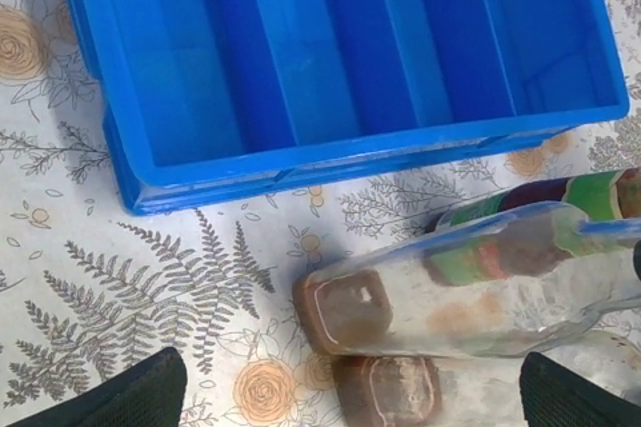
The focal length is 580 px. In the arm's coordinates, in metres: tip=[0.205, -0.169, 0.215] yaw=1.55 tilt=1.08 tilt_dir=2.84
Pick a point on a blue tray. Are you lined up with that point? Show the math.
Blue tray: pixel (325, 94)
Going straight down, the gripper lands at: (189, 363)
Gap right in the image ≈ 0.079 m
Gap up in the image ≈ 0.181 m
Image right, in the arm's axes = (cos(yaw), sin(yaw)) = (cos(1.55), sin(1.55)) = (0.021, 1.000)
Image up, in the arm's axes = (-sin(yaw), cos(yaw)) = (-1.000, 0.021)
Move = gap right · image right + gap up · image up = 0.079 · (0.021, 1.000) + 0.181 · (-1.000, 0.021) = (-0.179, 0.083) m
New position = tip + move = (0.205, -0.169) + (-0.179, 0.083) = (0.026, -0.086) m
Length of the move = √((-0.179)² + 0.083²) = 0.197 m
Lined up (within 0.02 m)? 0.197 ≥ 0.02, so no
